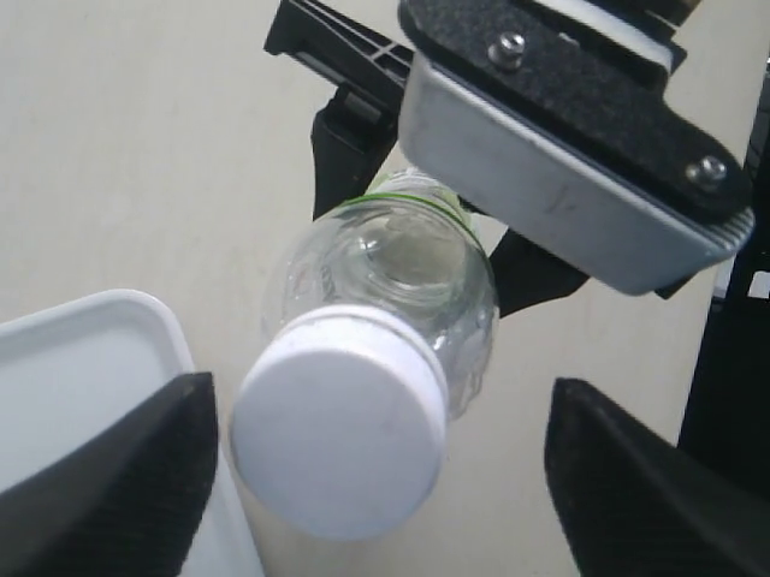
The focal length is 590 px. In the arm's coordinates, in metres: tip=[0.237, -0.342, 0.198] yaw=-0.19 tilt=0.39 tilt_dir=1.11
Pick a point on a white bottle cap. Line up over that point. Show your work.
White bottle cap: at (339, 435)
Going straight down, the gripper lands at: (390, 419)
Gap right in the image ≈ -0.011 m
Gap up in the image ≈ 0.002 m
Image right, in the arm's axes = (cos(yaw), sin(yaw)) = (cos(-0.19), sin(-0.19)) = (0.982, -0.189)
Image up, in the arm's axes = (-sin(yaw), cos(yaw)) = (0.189, 0.982)
Move = gap right * image right + gap up * image up = -0.011 * (0.982, -0.189) + 0.002 * (0.189, 0.982) = (-0.010, 0.004) m
Target = tip + move = (0.237, -0.342) + (-0.010, 0.004) = (0.227, -0.338) m
Distance to move = sqrt((-0.010)^2 + 0.004^2) = 0.011 m
Lined up to begin with (within 0.02 m)? 0.011 < 0.02, so yes
